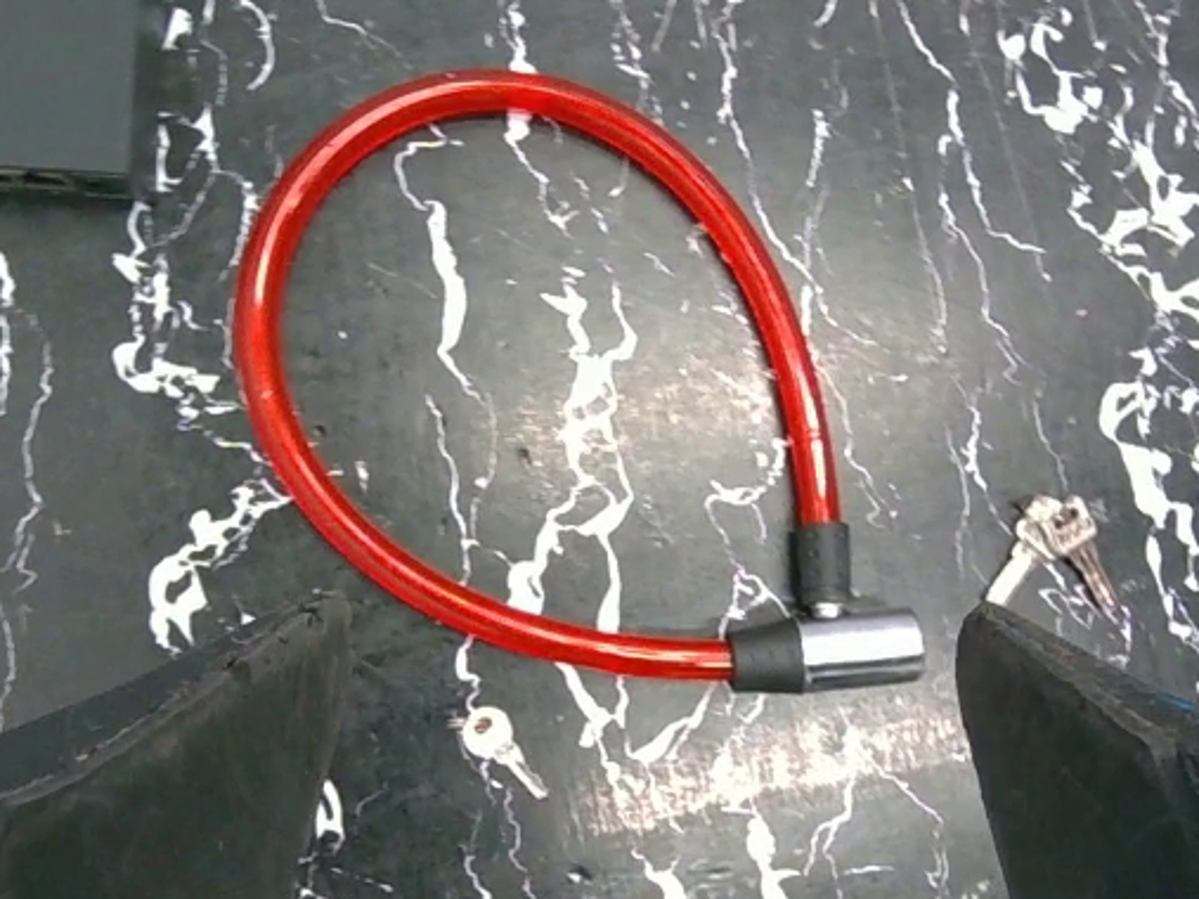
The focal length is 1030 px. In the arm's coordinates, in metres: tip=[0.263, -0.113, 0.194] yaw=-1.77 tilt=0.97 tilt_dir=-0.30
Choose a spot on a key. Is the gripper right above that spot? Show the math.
Key: pixel (485, 729)
Spot straight below the gripper: (571, 599)
Gap right in the image ≈ -0.026 m
Gap up in the image ≈ -0.041 m
Image right, in the arm's axes = (cos(yaw), sin(yaw)) = (cos(-1.77), sin(-1.77)) = (-0.198, -0.980)
Image up, in the arm's axes = (-sin(yaw), cos(yaw)) = (0.980, -0.198)
Move = gap right × image right + gap up × image up = -0.026 × (-0.198, -0.980) + (-0.041) × (0.980, -0.198) = (-0.035, 0.034) m
Target = tip + move = (0.263, -0.113) + (-0.035, 0.034) = (0.228, -0.079) m
Distance to move = √((-0.035)² + 0.034²) = 0.049 m
Lined up (within 0.02 m)? 0.049 ≥ 0.02, so no
